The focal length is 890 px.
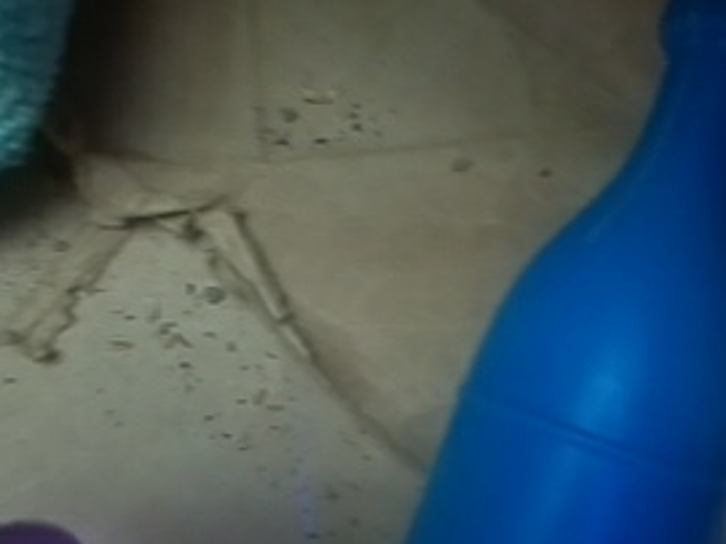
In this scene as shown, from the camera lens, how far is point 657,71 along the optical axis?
0.418 feet

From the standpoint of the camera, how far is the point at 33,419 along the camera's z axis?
125mm

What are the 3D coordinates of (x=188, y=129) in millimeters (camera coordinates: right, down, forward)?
(-26, -21, 132)

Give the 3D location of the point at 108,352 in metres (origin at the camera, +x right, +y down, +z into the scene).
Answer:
(-0.036, 0.011, 0.128)

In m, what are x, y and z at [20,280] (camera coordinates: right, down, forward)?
(-0.049, 0.001, 0.129)

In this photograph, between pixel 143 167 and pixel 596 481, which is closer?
pixel 596 481

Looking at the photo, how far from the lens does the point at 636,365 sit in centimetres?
9.1

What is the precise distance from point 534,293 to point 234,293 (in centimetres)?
4.8

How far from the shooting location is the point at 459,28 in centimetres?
13.4

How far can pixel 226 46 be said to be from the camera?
134 millimetres

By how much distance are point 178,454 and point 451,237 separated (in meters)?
0.049

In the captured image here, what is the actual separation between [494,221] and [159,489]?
6.1 cm

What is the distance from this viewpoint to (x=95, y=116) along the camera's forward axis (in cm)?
13.2

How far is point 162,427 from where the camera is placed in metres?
0.125

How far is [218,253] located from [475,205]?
3.8cm

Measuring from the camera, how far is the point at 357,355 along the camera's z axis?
0.126 meters

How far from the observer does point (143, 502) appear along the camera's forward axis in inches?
4.84

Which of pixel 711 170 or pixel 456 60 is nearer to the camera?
pixel 711 170

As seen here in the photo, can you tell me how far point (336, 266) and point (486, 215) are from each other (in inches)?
0.92
